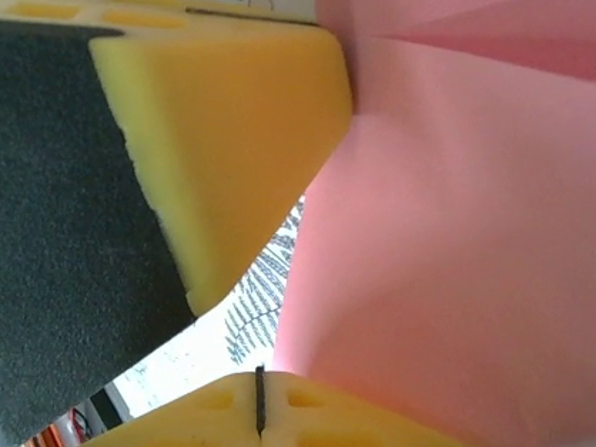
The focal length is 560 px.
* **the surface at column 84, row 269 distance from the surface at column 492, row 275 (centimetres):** 5
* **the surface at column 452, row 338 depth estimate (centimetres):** 9
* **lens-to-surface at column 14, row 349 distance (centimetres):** 6
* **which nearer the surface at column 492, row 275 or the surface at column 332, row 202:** surface at column 492, row 275
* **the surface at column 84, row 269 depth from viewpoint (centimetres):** 6
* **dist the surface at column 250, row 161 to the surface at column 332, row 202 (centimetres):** 3
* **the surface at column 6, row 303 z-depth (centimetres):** 6
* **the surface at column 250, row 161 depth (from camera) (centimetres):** 7
